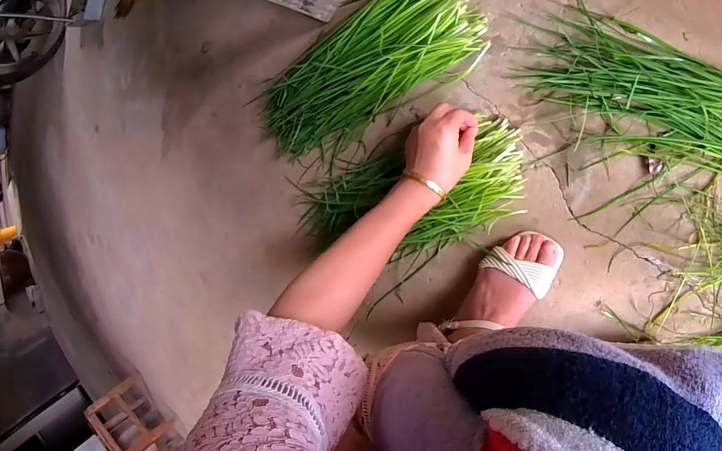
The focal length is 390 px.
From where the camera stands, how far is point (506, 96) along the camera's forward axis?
43.1 cm

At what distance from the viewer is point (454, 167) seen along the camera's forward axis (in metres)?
0.409

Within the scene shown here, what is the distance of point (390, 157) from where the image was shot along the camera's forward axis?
0.517 meters

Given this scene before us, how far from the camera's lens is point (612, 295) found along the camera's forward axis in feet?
1.387

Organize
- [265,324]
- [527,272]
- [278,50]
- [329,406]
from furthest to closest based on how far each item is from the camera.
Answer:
[278,50]
[527,272]
[265,324]
[329,406]

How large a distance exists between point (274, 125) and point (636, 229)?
55.0 centimetres

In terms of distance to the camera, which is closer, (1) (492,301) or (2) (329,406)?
(2) (329,406)

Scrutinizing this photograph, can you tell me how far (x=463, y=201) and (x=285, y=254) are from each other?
0.367m

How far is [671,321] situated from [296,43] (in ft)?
2.309

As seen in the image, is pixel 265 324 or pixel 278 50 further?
pixel 278 50

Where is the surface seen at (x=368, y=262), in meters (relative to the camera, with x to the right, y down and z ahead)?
(0.007, 0.037, 0.386)

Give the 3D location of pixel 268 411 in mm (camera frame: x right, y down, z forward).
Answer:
(-57, 103, 196)

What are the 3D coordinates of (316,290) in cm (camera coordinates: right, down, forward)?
(-4.2, 5.9, 35.0)

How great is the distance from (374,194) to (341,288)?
0.635 feet

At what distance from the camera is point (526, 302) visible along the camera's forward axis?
43.8cm

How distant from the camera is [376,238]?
0.391m

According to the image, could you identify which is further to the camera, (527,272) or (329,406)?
(527,272)

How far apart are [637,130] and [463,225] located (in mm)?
258

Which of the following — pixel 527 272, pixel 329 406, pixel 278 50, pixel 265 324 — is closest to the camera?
pixel 329 406

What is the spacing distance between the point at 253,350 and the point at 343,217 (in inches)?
13.08

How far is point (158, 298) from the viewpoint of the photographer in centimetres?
106.4

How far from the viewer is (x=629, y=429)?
0.106 m

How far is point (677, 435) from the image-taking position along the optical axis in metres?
0.096
